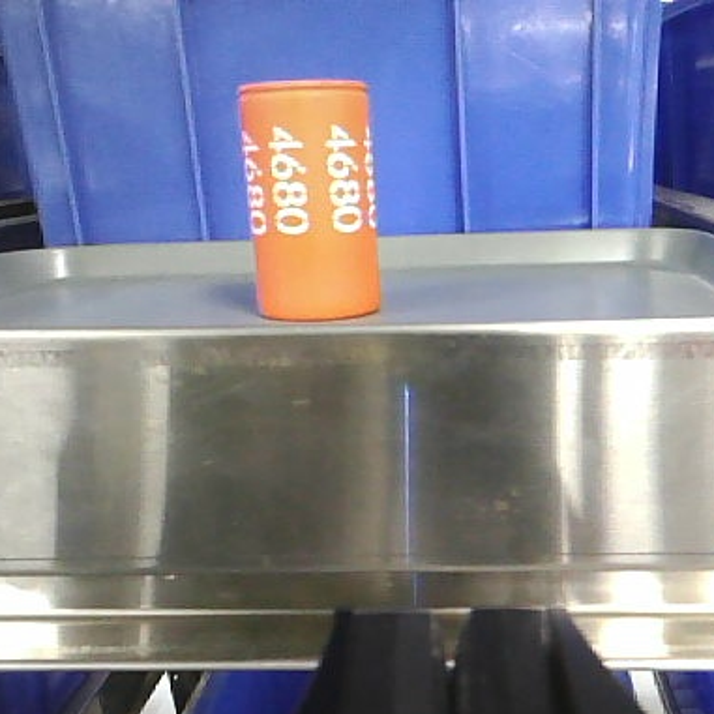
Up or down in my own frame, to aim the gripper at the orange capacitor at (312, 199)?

up

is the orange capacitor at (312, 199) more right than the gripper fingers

nope

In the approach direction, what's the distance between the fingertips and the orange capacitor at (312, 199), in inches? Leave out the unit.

9.0

